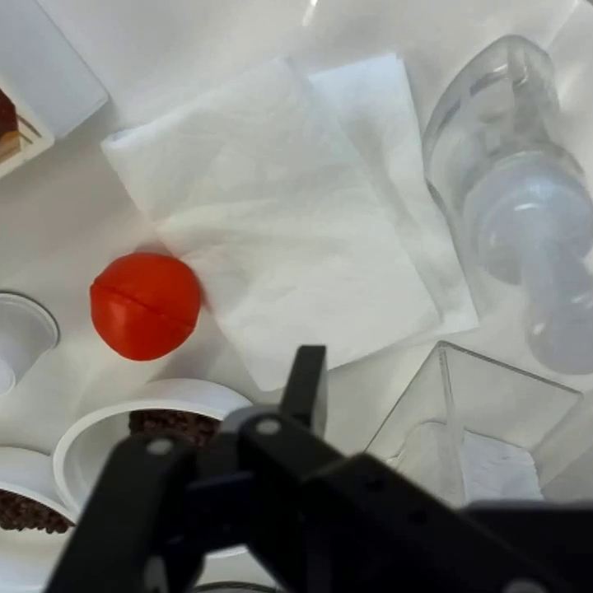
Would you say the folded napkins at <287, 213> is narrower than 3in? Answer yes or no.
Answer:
No
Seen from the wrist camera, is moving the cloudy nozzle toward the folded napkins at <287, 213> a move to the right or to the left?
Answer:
Left
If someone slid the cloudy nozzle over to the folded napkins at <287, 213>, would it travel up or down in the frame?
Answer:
Up
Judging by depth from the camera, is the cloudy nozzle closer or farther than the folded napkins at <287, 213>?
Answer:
Closer
